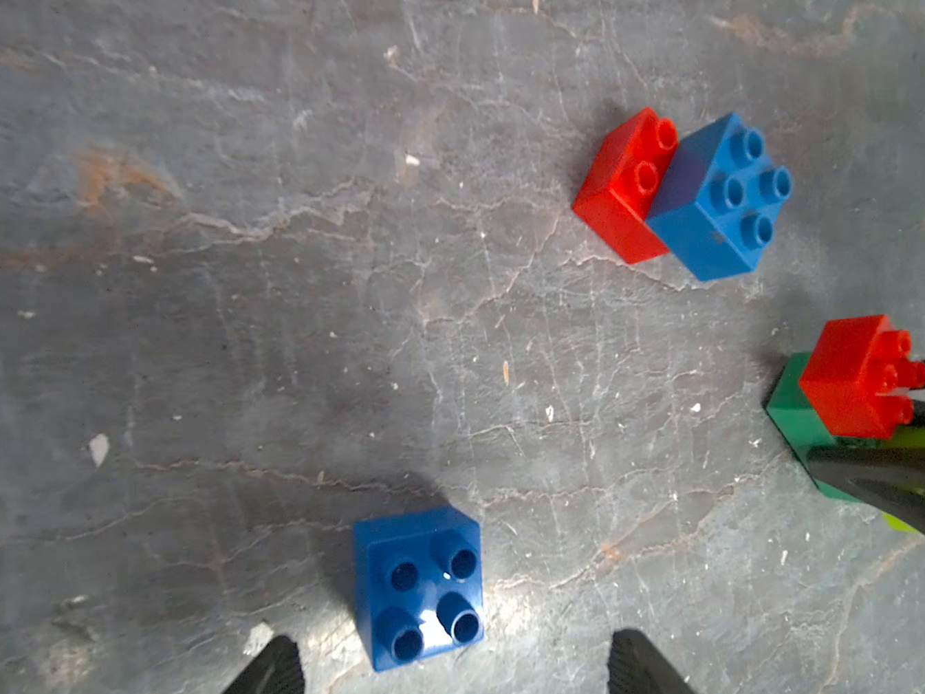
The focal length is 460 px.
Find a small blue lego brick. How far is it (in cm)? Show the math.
Location: (724, 190)
Edge pixels: (665, 173), (774, 222)
Size in the image = sqrt((774 - 665)**2 + (222 - 173)**2) = 120 px
Actual size ~ 3.4 cm
Distance = focal length * actual size / size in the image = 460 * 3.4 / 120 = 13.0 cm
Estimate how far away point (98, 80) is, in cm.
10.5
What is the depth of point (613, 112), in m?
0.17
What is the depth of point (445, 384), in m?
0.14
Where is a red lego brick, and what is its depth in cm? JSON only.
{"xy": [862, 371], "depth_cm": 16.5}
